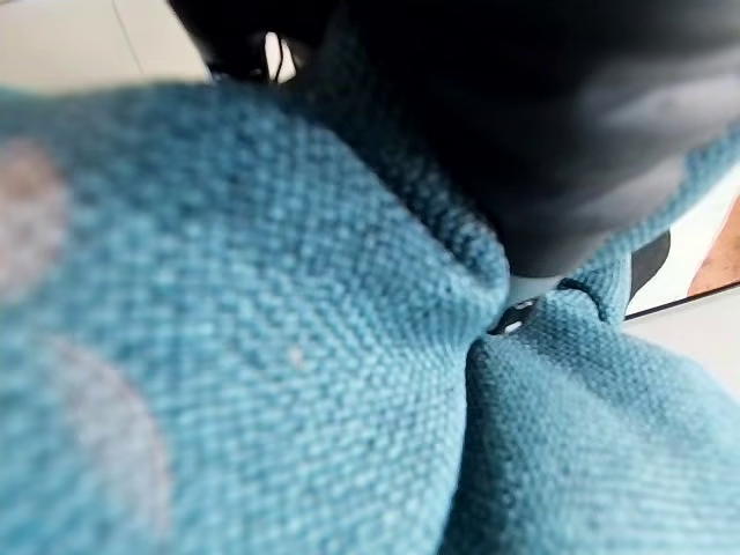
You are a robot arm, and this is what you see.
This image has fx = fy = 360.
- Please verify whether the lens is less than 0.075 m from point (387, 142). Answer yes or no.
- yes
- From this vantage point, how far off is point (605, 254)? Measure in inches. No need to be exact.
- 3 in
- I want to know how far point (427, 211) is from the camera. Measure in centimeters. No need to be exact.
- 6 cm
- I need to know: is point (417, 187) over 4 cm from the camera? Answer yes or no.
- yes
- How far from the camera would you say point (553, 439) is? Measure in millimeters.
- 78 mm
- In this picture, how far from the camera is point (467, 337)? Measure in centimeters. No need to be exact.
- 7 cm
